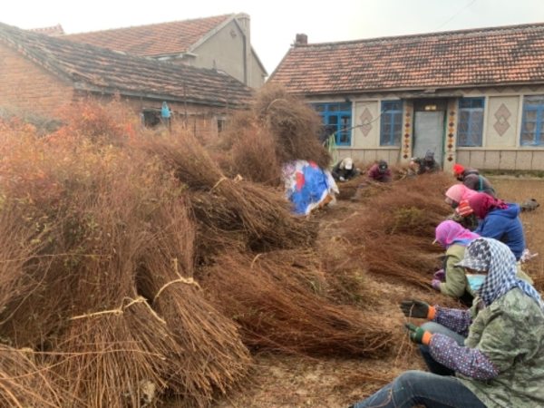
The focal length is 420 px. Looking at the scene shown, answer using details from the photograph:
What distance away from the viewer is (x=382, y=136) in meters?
16.6

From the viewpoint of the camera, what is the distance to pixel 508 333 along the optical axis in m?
1.97

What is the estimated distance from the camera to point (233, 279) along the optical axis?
371cm

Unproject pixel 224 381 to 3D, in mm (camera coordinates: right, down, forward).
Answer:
(-320, 1191, 2816)

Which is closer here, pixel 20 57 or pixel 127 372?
pixel 127 372

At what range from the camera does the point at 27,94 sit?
10.7 meters

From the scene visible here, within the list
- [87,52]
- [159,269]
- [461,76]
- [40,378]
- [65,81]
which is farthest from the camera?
[461,76]

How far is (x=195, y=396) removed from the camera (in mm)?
2666

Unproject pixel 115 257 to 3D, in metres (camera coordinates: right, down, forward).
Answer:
(-1.05, 0.36, 2.81)

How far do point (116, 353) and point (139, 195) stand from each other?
122cm

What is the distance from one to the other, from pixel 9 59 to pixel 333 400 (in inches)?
466

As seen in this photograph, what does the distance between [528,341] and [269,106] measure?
623 cm

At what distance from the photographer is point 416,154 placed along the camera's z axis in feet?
52.7

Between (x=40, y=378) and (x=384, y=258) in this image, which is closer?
(x=40, y=378)

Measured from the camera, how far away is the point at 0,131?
3732 mm

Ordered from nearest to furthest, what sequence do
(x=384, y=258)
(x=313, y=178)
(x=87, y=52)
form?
(x=384, y=258) → (x=313, y=178) → (x=87, y=52)

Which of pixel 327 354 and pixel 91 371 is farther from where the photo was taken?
pixel 327 354

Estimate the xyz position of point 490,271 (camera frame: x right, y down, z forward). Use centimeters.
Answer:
(111, 35, 214)

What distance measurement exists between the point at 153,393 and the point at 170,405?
21cm

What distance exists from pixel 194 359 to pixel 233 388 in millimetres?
368

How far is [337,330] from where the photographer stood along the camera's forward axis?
3.33m

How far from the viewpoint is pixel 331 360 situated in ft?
10.8

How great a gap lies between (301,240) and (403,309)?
7.50 feet
